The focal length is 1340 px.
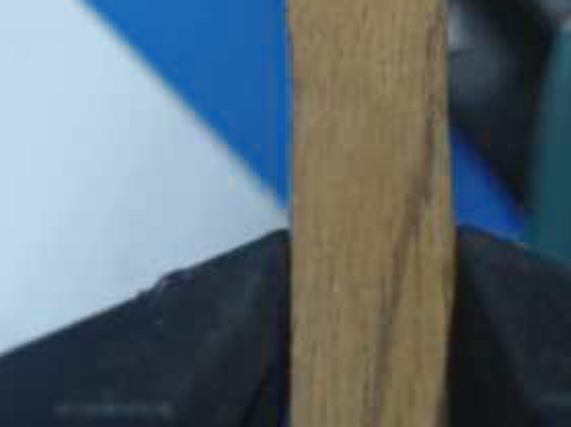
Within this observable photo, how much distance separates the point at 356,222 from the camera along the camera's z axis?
13.1cm

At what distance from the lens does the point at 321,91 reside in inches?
5.39

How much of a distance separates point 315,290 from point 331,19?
0.030m

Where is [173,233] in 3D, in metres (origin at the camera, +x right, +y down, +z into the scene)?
(-0.040, 0.007, 0.483)

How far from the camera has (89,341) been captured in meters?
0.092

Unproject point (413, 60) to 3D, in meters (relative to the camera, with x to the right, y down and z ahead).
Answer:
(0.013, -0.016, 0.136)

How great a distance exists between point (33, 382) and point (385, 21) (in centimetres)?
6.7

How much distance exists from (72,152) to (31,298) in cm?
6.1

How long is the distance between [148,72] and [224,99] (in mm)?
45

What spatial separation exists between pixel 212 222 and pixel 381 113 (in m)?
0.370

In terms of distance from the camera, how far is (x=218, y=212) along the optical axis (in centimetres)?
50.8

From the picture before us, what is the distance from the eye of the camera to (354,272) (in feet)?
0.424

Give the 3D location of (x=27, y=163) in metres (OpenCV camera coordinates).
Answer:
(-0.083, -0.016, 0.439)

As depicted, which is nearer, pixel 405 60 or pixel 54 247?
pixel 405 60

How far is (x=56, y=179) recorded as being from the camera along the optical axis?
446mm

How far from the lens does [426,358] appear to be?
125 mm

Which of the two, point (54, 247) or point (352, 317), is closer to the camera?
point (352, 317)

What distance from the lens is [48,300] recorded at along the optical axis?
42.3 cm

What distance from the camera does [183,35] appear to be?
1.756ft
